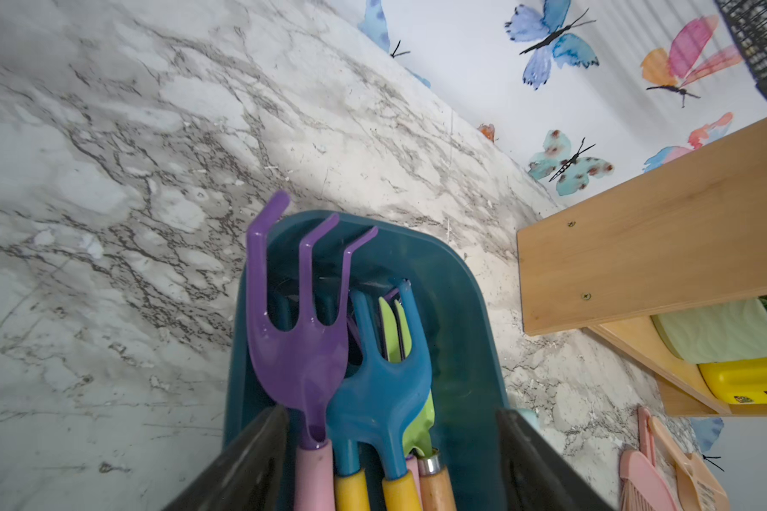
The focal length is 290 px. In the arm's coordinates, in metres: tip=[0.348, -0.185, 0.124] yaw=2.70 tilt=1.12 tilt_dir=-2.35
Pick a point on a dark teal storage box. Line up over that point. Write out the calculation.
Dark teal storage box: pixel (403, 254)
Where the gripper would land: (317, 430)
Gap right in the picture ≈ 0.046 m
Gap up in the picture ≈ 0.104 m
Picture right, in the arm's axes = (cos(yaw), sin(yaw)) = (cos(2.70), sin(2.70)) = (-0.904, 0.427)
Picture up, in the arm's axes = (-sin(yaw), cos(yaw)) = (-0.427, -0.904)
Move = gap right * picture right + gap up * picture up = 0.046 * (-0.904, 0.427) + 0.104 * (-0.427, -0.904) = (-0.086, -0.074) m
New position = tip + move = (0.348, -0.185) + (-0.086, -0.074) = (0.262, -0.259) m
Distance to move = sqrt((-0.086)^2 + (-0.074)^2) = 0.113 m
Lined up before the move (within 0.02 m)? 0.113 >= 0.02, so no
